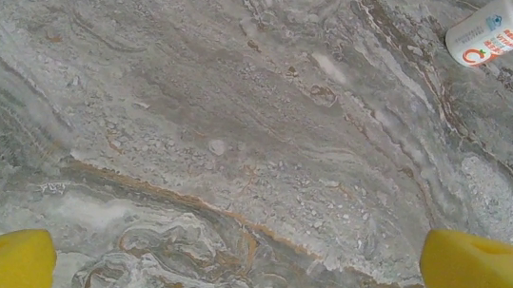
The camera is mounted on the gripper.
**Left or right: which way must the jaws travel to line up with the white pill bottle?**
right

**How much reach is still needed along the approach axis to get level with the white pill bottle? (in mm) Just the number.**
231

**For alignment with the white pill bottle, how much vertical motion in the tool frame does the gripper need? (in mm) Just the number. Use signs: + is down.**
-3

